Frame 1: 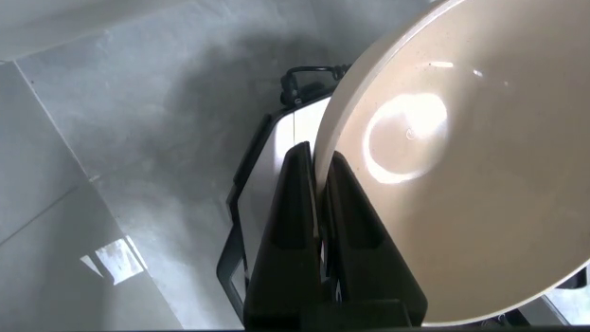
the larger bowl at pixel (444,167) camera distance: 18.1 cm.
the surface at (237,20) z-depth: 63.2 cm.
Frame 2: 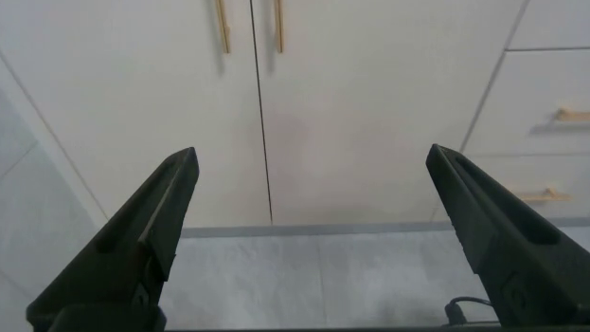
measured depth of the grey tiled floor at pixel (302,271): 81.8 cm.
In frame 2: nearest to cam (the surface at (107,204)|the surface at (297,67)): The surface at (297,67).
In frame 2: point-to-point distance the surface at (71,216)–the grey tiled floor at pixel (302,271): 56.5 cm.
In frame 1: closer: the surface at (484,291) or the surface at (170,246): The surface at (484,291).
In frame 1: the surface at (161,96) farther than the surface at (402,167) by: 45.1 cm.
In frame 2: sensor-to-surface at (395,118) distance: 58.8 cm.
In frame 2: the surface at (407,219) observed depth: 79.8 cm.
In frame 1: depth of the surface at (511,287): 15.4 cm.
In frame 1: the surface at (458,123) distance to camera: 17.3 cm.
